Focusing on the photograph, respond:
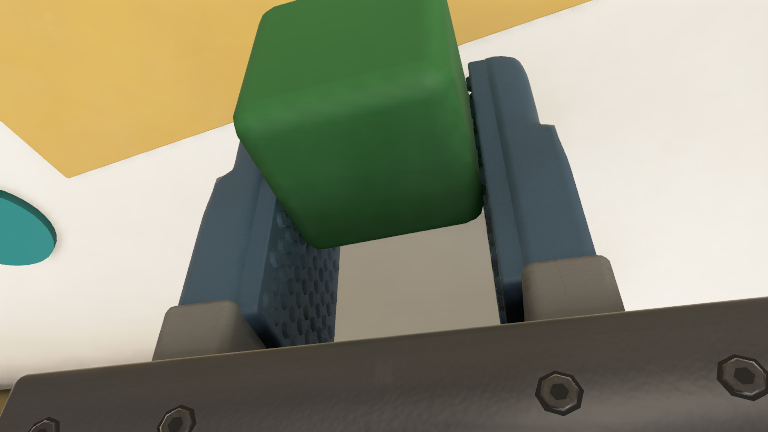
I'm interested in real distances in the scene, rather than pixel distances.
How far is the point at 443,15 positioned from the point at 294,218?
41 millimetres

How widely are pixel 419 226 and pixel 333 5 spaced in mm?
40

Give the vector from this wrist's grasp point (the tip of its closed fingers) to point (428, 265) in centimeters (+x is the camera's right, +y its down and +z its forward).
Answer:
(2.3, 4.5, 21.5)

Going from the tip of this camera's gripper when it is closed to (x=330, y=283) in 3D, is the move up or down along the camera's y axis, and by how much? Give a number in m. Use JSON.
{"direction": "down", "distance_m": 0.030}

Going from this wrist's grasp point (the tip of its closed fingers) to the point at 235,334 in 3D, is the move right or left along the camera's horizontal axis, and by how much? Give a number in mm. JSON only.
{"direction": "left", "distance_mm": 24}

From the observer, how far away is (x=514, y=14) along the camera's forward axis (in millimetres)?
285

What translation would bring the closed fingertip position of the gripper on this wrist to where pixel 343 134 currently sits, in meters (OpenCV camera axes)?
(-0.009, 0.004, -0.045)

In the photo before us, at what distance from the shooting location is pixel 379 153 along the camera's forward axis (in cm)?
8.8

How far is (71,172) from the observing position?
0.37m

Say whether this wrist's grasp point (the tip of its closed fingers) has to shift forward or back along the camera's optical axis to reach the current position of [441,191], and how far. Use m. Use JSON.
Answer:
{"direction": "back", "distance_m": 0.036}

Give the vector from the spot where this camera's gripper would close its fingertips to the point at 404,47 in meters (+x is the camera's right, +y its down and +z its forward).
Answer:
(0.000, -0.008, -0.048)

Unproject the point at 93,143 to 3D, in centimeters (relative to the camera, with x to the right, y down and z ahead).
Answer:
(-17.4, -4.4, 35.0)

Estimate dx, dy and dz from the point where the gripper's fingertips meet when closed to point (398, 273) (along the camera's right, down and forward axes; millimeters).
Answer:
(6, 50, 216)

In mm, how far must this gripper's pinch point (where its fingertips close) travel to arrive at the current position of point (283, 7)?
41

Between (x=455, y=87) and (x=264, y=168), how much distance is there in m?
0.03

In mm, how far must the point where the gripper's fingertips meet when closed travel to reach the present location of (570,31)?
206

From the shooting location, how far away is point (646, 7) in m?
0.29

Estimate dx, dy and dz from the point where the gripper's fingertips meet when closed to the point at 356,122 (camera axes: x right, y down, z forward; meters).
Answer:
(-0.007, 0.002, -0.047)

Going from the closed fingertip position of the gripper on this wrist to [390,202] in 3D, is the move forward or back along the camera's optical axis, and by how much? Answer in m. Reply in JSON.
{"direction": "back", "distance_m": 0.034}

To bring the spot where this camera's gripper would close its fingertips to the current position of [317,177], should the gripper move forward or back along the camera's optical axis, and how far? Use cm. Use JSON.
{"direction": "back", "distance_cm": 3.9}
